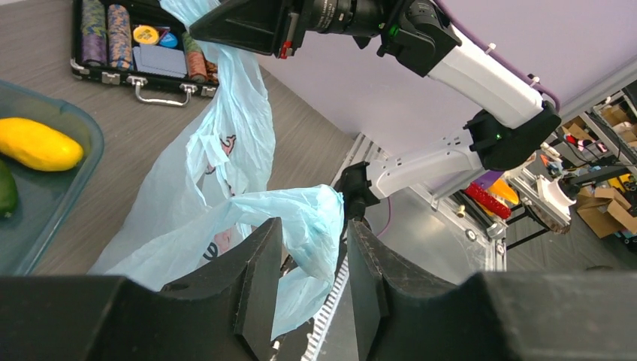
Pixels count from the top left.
Can you tell if pixel (x=167, y=95) is closer to the camera than pixel (x=560, y=191)? (Y/N)
Y.
Can you tell if pixel (x=442, y=121) is closer to the camera than pixel (x=533, y=69)? (Y/N)
N.
Can you tell if pixel (x=125, y=65) is closer to the camera than pixel (x=412, y=31)? (Y/N)
N.
Depth of pixel (x=159, y=150) from the viewer?
Around 60.6 cm.
